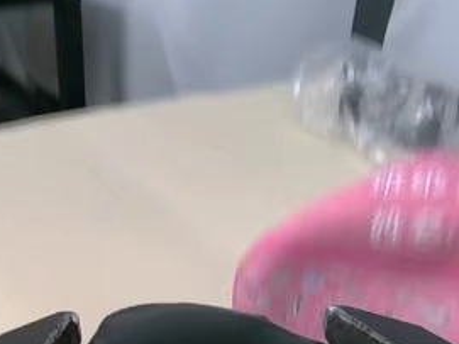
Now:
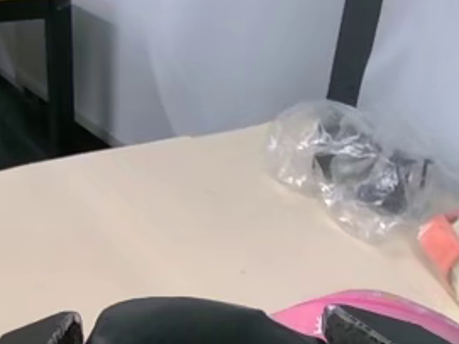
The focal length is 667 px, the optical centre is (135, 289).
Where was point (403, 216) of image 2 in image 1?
[441, 150]
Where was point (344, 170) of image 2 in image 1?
[374, 109]
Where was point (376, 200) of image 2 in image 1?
[411, 135]
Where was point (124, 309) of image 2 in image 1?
on the gripper
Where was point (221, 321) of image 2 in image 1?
on the gripper
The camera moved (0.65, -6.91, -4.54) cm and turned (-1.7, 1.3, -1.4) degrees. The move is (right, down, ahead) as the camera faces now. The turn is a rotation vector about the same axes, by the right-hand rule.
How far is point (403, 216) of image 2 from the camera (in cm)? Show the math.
Same point in image 1: (441, 150)
Lens distortion: small
Without the rotation = (441, 150) rotated by (1.7, -1.3, 1.4) degrees = (428, 138)
Disparity in y = 138 - 216 = -78 px
Pixels from centre = 138 - 289 = -151 px
Depth = (focal length · move down - pixels from centre · move ahead) / disparity = (667 · (-6.91) - (-151) · (-4.54)) / (-78) = (-4608.97 - 685.54) / (-78) = -5294.51 / (-78) = 67.9 cm
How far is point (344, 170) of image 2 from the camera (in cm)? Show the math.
Same point in image 1: (374, 109)
Lens distortion: small
Without the rotation = (374, 109) rotated by (1.7, -1.3, 1.4) degrees = (364, 95)
Disparity in y = 95 - 170 = -75 px
Pixels from centre = 95 - 289 = -194 px
Depth = (focal length · move down - pixels from centre · move ahead) / disparity = (667 · (-6.91) - (-194) · (-4.54)) / (-75) = (-4608.97 - 880.76) / (-75) = -5489.73 / (-75) = 73.2 cm
